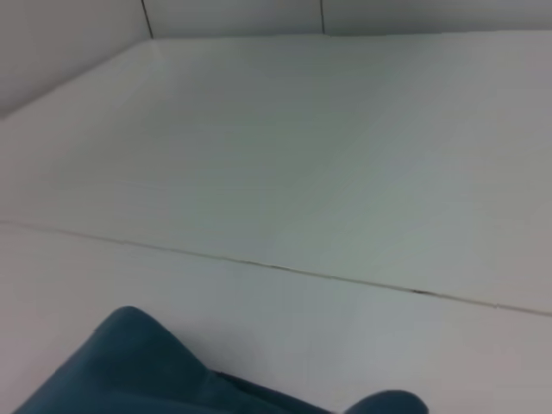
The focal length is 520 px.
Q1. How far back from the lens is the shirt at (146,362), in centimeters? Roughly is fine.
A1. 29 centimeters

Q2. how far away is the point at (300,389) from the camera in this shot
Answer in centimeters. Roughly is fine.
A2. 31 centimeters

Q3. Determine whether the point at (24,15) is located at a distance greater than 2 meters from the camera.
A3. no

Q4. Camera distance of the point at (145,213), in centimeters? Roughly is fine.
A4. 51 centimeters

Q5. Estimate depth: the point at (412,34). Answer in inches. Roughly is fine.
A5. 33 inches

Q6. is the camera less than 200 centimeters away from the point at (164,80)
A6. yes

